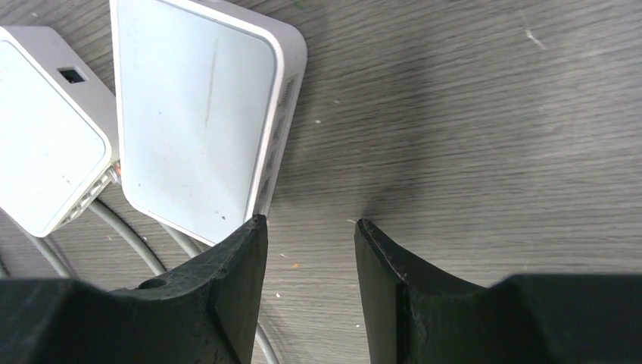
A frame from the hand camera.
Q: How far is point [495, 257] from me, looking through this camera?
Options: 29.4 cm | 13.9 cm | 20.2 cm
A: 13.9 cm
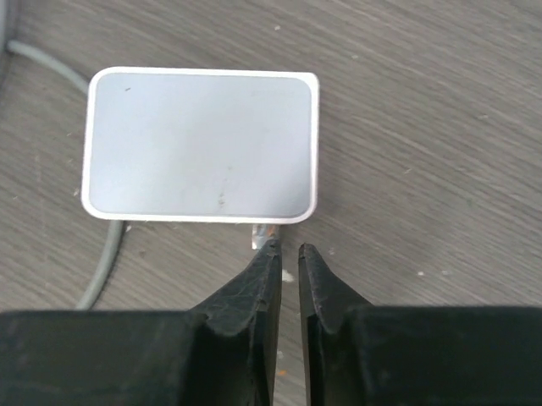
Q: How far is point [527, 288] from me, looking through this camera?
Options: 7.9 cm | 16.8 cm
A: 16.8 cm
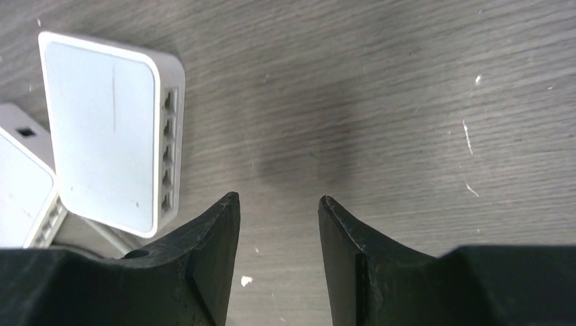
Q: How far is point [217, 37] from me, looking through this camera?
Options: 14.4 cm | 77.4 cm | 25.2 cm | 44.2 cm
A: 14.4 cm
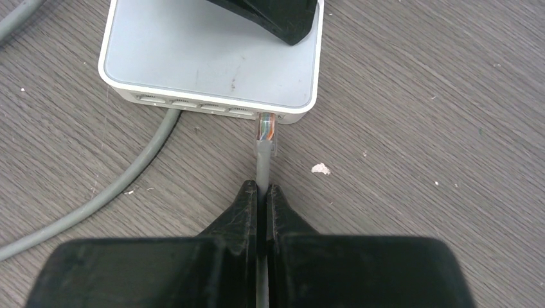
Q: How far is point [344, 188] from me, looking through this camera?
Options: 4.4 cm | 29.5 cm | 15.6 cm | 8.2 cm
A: 15.6 cm
